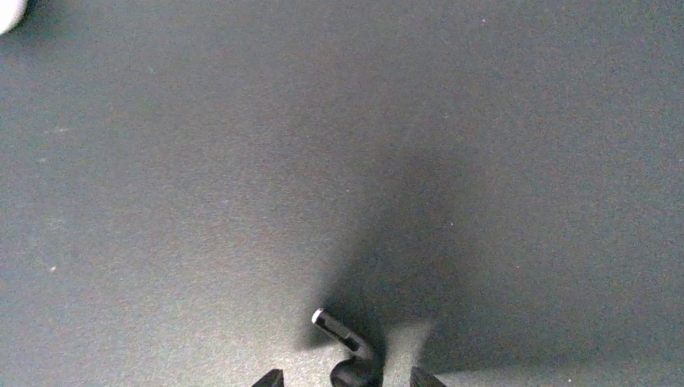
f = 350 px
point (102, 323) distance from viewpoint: 13.8 centimeters.
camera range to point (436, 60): 11.1 centimeters.
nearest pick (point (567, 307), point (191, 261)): Point (567, 307).
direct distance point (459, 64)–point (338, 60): 3.9 centimeters.
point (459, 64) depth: 10.9 centimeters.
